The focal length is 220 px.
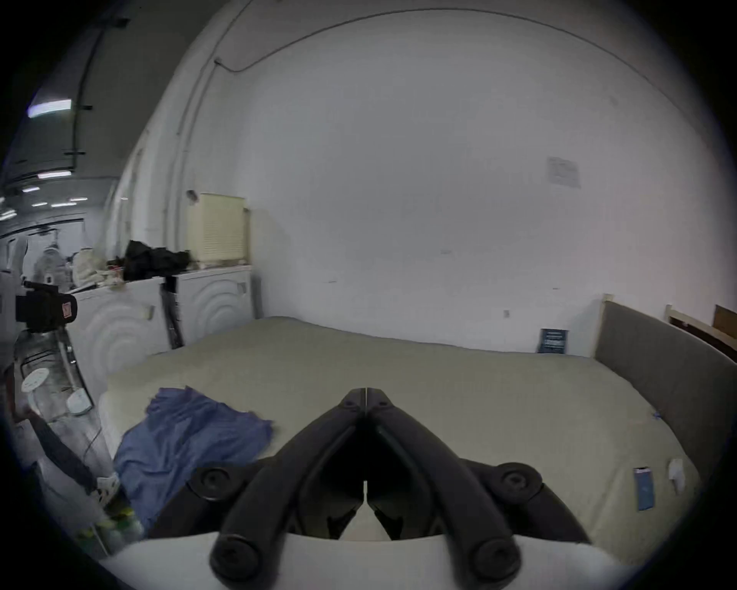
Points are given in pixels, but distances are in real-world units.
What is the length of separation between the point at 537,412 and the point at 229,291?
5.200ft

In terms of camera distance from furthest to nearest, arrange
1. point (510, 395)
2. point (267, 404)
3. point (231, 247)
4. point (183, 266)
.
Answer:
point (231, 247), point (183, 266), point (510, 395), point (267, 404)

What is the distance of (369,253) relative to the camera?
1.166m

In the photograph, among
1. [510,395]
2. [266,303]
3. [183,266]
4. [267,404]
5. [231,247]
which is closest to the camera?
[267,404]

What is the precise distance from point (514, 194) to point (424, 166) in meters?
0.482

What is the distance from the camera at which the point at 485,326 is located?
1.012 meters

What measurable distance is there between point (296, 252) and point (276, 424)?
108.0cm

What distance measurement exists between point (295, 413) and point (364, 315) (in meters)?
0.769

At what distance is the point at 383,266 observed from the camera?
3.784 ft

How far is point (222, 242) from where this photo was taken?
1.203 metres

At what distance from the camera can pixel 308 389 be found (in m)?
0.634

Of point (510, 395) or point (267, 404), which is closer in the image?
point (267, 404)

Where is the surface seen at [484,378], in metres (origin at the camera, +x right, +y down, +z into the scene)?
(0.431, 0.309, 0.705)

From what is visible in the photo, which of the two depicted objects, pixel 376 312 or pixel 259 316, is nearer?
pixel 376 312

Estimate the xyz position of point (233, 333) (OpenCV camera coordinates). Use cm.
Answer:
(-72.5, 20.5, 101.4)

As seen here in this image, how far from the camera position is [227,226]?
47.90 inches

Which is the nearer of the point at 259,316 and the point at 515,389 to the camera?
the point at 515,389

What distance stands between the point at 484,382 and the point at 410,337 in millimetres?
522

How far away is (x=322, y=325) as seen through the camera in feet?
4.430

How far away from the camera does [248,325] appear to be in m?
1.167

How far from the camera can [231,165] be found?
4.710 ft

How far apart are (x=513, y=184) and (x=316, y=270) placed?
121.0 centimetres

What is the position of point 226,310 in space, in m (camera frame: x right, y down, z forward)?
(-0.871, 0.091, 1.153)
